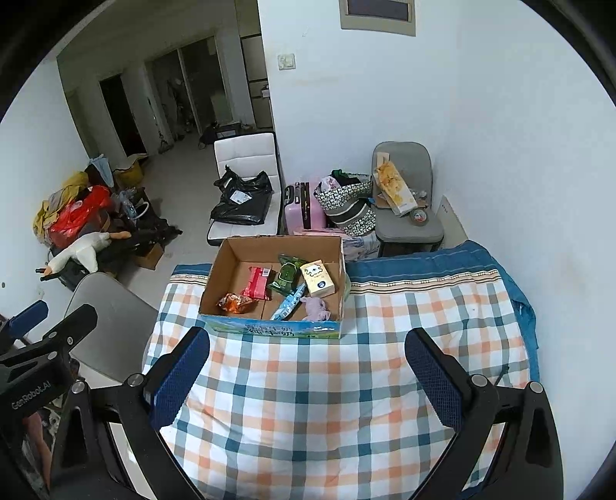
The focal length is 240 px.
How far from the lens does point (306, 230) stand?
53.24 inches

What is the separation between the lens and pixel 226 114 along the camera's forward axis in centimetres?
351.4

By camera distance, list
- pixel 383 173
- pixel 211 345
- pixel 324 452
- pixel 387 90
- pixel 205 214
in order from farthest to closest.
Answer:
1. pixel 205 214
2. pixel 383 173
3. pixel 387 90
4. pixel 211 345
5. pixel 324 452

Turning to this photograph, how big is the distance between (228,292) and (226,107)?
4128 mm

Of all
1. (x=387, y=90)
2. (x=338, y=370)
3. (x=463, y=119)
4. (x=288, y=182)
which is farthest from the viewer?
(x=288, y=182)

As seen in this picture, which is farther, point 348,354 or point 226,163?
point 226,163

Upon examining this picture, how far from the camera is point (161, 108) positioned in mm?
3301

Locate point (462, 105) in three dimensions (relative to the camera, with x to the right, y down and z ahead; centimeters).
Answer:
(75.4, -75.0, 76.8)

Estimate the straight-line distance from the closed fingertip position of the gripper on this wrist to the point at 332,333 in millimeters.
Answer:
411

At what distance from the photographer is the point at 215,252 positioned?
5.878 feet

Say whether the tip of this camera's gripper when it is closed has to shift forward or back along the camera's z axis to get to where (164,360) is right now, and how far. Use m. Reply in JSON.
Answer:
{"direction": "back", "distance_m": 0.051}

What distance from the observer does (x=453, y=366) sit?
7.4 cm

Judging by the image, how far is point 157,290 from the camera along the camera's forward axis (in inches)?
62.27

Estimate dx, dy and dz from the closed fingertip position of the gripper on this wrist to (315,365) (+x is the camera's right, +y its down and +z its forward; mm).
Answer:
(20, 205, 384)

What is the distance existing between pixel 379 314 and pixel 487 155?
2.628 feet

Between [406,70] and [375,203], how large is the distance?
0.818m

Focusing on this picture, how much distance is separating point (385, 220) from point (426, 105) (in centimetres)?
72.2

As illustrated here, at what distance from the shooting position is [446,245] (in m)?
1.161

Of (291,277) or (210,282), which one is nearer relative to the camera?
(210,282)

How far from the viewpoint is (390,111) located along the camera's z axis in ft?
3.455

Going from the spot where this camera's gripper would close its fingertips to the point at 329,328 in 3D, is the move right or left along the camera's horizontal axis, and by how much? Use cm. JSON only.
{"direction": "right", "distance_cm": 4.8}

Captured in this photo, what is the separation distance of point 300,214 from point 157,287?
49.71 inches

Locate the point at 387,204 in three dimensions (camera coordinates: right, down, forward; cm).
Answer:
(47.7, -33.6, 131.3)

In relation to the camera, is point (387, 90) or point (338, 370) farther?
point (387, 90)

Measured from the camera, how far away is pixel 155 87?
2.928m

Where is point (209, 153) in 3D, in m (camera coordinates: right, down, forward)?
(-1.474, -1.635, 3.131)

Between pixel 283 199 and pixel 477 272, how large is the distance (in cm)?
111.8
